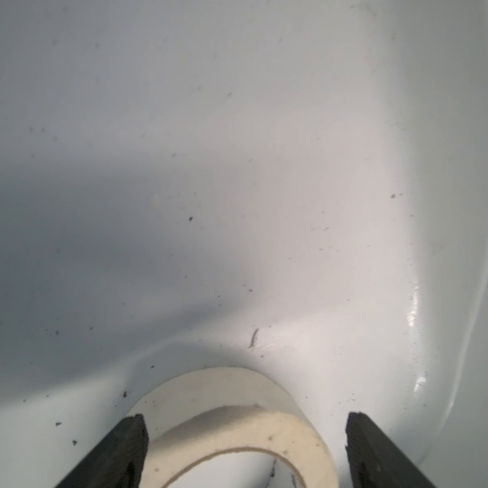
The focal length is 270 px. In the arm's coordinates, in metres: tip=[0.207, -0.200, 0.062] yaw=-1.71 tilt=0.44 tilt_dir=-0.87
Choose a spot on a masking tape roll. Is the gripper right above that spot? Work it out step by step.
Masking tape roll: at (218, 410)
Going straight down, the gripper lands at: (220, 345)
Offset right in the image ≈ -0.008 m
Offset up in the image ≈ -0.009 m
Image right, in the arm's axes = (cos(yaw), sin(yaw)) = (cos(-1.71), sin(-1.71)) = (-0.139, -0.990)
Image up, in the arm's axes = (-sin(yaw), cos(yaw)) = (0.990, -0.139)
Move = offset right × image right + offset up × image up = -0.008 × (-0.139, -0.990) + (-0.009) × (0.990, -0.139) = (-0.008, 0.009) m
Target = tip + move = (0.207, -0.200) + (-0.008, 0.009) = (0.199, -0.191) m
Distance to move = √((-0.008)² + 0.009²) = 0.012 m
Lined up (within 0.02 m)? 0.012 < 0.02, so yes
